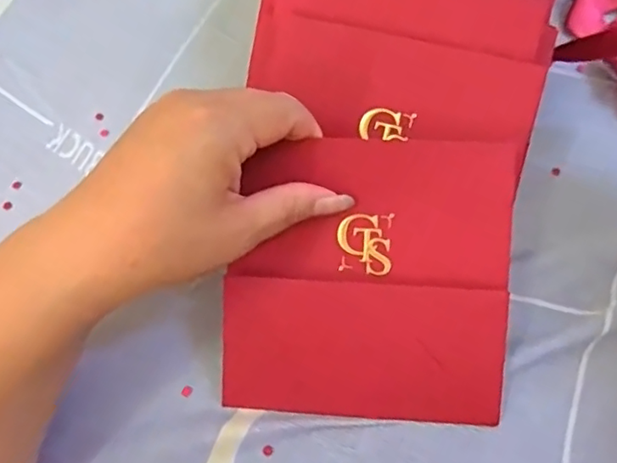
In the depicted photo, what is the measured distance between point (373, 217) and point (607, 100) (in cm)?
18.5

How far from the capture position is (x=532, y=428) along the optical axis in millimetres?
282

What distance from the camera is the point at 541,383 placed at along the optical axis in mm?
289

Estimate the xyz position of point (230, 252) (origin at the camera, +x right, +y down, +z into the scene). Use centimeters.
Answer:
(-3.4, 0.9, 24.6)

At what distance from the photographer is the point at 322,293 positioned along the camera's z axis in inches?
11.33

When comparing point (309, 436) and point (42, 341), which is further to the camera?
point (309, 436)

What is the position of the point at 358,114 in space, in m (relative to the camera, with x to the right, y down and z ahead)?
(0.026, -0.062, 0.300)

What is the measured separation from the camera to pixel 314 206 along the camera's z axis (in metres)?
0.27

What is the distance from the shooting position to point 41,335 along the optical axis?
0.23 meters

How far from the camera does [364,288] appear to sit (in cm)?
28.6

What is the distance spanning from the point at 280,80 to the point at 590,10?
22.8 cm

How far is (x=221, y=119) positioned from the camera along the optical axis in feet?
0.77

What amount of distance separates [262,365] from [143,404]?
6.7 cm

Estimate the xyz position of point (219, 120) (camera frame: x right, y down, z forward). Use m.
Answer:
(-0.036, -0.045, 0.233)

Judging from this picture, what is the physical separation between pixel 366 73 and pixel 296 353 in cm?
15.2

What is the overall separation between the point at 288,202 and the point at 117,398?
141 mm

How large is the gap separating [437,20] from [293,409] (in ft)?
0.71

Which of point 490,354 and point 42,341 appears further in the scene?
point 490,354

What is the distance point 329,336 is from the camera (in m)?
0.29

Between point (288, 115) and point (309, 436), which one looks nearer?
point (288, 115)

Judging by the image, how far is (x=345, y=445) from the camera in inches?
11.05
